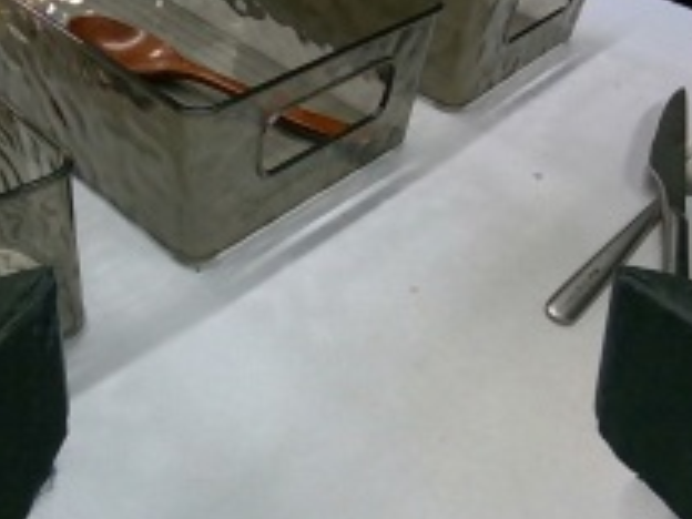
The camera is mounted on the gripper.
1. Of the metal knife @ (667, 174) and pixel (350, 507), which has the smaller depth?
pixel (350, 507)
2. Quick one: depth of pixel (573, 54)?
48 centimeters
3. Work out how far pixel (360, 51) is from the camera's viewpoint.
30 centimeters
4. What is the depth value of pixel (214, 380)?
26 centimeters
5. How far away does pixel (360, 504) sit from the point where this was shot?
23 centimeters
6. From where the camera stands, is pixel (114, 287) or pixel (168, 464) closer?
pixel (168, 464)
